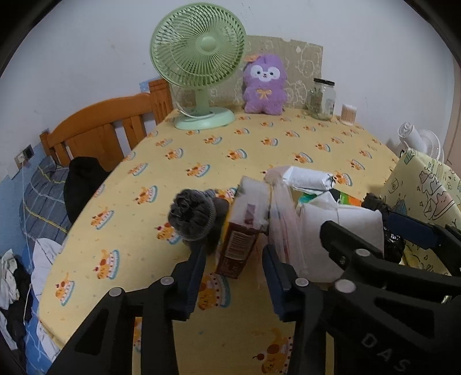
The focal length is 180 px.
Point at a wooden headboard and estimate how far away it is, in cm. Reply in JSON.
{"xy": [88, 132], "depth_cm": 59.0}
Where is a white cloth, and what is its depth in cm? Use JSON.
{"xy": [364, 223], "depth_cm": 12.7}
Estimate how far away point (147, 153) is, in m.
0.33
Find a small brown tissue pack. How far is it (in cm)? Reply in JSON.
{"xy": [247, 219], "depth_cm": 9.9}
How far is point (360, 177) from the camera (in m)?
0.25
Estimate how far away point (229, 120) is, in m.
0.44
